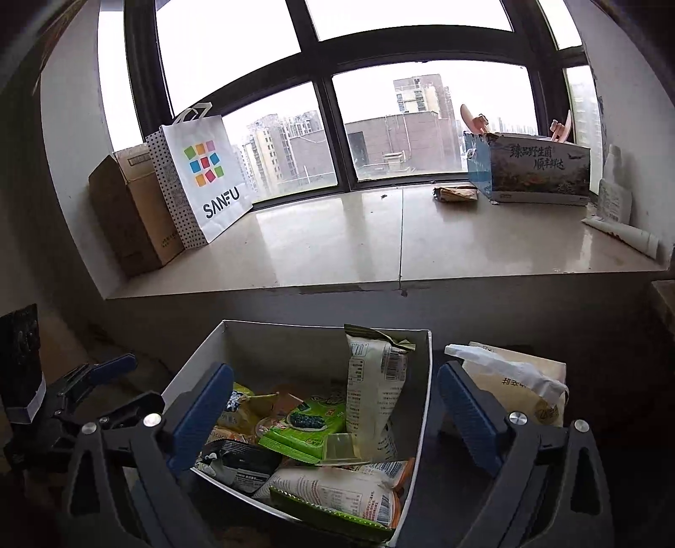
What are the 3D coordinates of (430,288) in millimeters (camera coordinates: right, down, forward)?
(124, -5, 314)

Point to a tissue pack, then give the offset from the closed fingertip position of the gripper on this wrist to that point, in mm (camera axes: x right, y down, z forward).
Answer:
[517,390], offset (180, 60, 65)

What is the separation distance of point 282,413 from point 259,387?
113 mm

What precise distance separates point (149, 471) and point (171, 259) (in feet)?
2.62

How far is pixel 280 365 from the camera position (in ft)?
1.19

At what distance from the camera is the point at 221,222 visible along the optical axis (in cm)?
76.4

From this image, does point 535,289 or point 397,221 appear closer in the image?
point 535,289

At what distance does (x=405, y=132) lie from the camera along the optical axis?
68.4 cm

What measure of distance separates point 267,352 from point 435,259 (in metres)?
0.27

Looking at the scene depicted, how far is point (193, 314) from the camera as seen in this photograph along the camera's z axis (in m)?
0.48

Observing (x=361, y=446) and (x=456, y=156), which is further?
(x=456, y=156)

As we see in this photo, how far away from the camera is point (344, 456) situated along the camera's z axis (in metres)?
0.21

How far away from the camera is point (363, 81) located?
606 millimetres

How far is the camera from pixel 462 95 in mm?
551

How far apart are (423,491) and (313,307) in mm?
289

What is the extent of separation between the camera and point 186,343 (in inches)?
22.15

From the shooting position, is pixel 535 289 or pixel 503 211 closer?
pixel 535 289

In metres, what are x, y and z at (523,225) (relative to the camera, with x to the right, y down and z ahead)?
(0.350, -0.121, 0.370)
